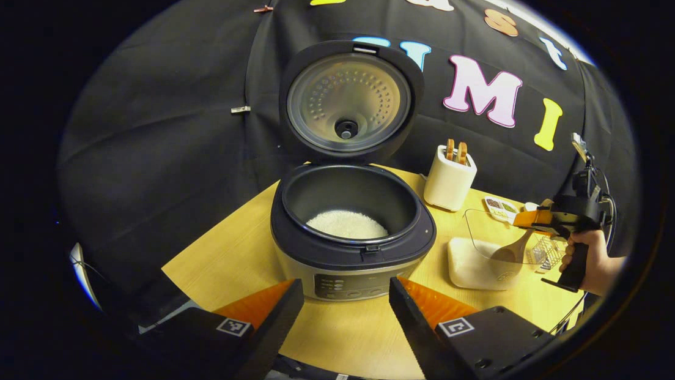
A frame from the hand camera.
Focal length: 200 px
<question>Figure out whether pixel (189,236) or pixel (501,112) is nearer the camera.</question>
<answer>pixel (501,112)</answer>
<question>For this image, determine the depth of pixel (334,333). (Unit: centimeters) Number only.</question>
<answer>20.7</answer>
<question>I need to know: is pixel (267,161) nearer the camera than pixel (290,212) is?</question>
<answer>No</answer>
